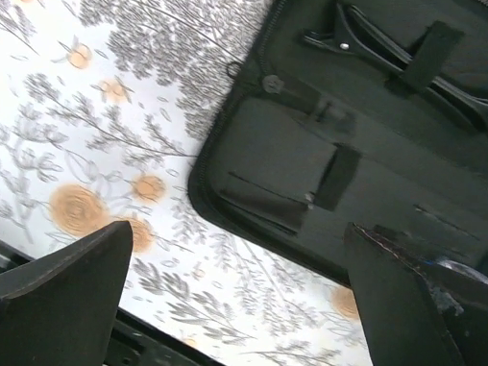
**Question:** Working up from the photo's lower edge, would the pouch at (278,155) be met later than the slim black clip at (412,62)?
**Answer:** no

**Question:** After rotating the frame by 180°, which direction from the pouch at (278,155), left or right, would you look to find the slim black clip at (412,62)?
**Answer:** left

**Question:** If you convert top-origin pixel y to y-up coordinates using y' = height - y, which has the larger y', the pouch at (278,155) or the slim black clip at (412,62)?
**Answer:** the slim black clip

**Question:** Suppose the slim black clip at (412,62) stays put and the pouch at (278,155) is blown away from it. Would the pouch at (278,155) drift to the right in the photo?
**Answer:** no

